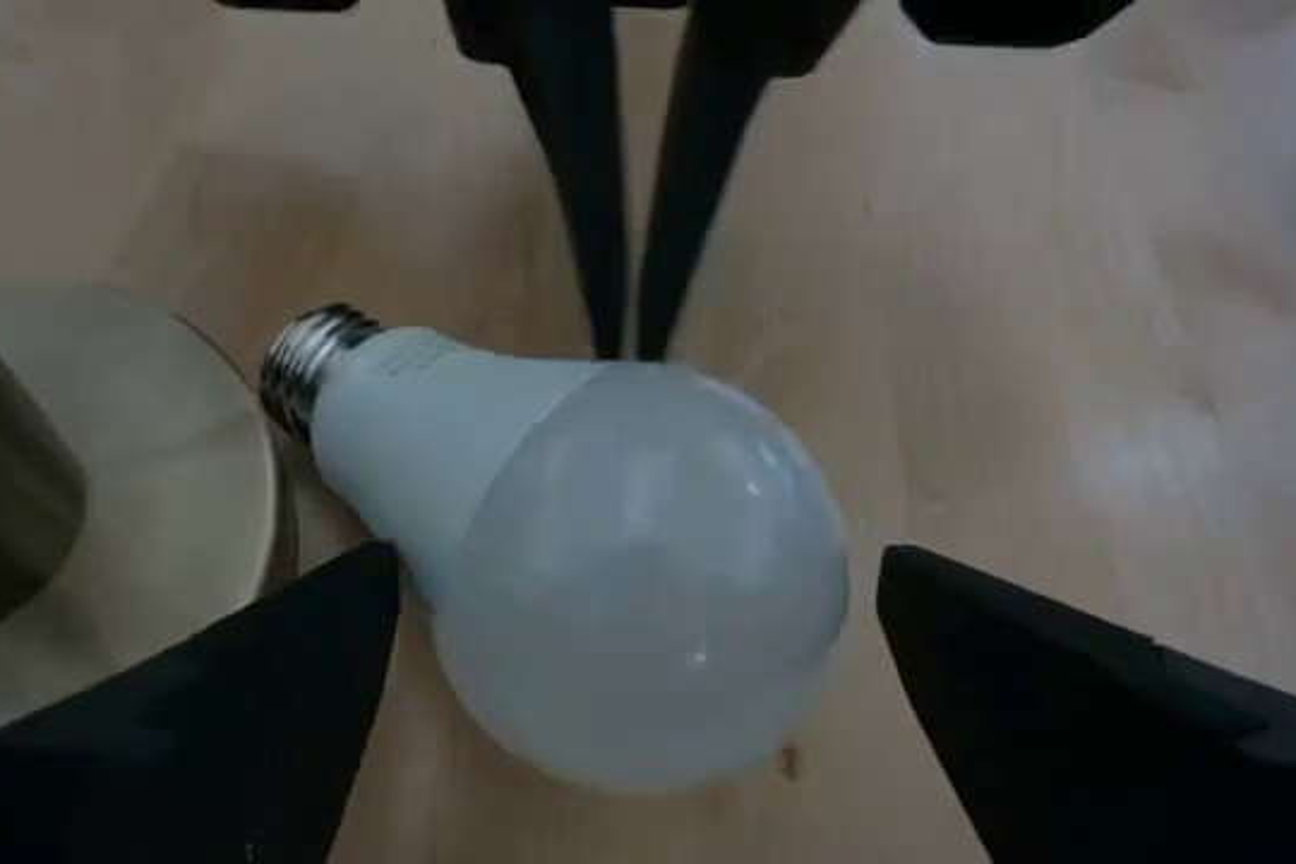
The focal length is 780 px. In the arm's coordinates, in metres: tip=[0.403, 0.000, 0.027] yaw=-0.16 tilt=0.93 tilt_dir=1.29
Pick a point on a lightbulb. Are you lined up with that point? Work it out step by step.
Lightbulb: at (596, 500)
Where the gripper would land if lowered vertically: (631, 568)
Error right in the image: about -0.008 m
Error up in the image: about 0.004 m
Image right, in the arm's axes = (cos(yaw), sin(yaw)) = (cos(-0.16), sin(-0.16)) = (0.987, -0.159)
Image up, in the arm's axes = (-sin(yaw), cos(yaw)) = (0.159, 0.987)
Move = error right * image right + error up * image up = -0.008 * (0.987, -0.159) + 0.004 * (0.159, 0.987) = (-0.007, 0.005) m
Goal = tip + move = (0.403, 0.000) + (-0.007, 0.005) = (0.396, 0.005) m
Length of the move = sqrt((-0.007)^2 + 0.005^2) = 0.009 m
Lined up (within 0.02 m)? 0.009 < 0.02, so yes
